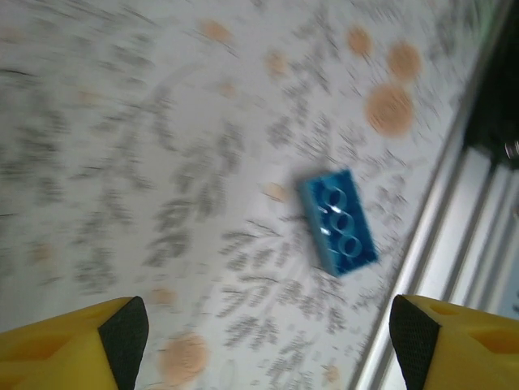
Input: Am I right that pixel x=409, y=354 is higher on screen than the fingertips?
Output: No.
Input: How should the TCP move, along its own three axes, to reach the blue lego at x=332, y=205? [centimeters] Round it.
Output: 4 to the right / 2 down / 11 forward
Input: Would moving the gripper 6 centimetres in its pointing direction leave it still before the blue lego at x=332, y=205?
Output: Yes.
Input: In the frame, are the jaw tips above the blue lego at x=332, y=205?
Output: No.
